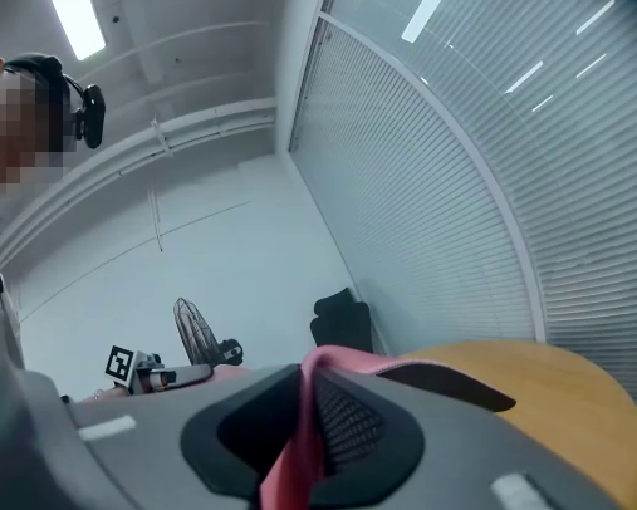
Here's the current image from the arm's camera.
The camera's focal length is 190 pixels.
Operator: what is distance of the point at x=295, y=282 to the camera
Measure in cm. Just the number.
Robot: 156
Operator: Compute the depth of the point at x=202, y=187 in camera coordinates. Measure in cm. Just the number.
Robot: 159
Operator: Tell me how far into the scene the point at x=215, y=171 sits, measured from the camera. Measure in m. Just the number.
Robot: 1.66
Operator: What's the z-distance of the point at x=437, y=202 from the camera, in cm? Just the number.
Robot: 64
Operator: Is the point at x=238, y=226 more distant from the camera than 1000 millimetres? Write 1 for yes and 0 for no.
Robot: 1
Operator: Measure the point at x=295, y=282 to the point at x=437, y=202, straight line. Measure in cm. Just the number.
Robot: 120
